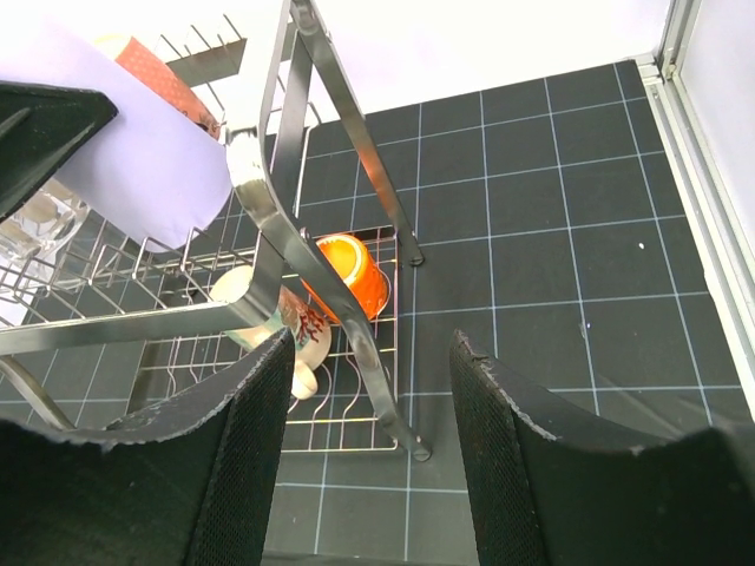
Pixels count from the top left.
(1) Is the orange cup at column 347, row 254 inside 600 mm of the manipulator's finger tips?
Solution: Yes.
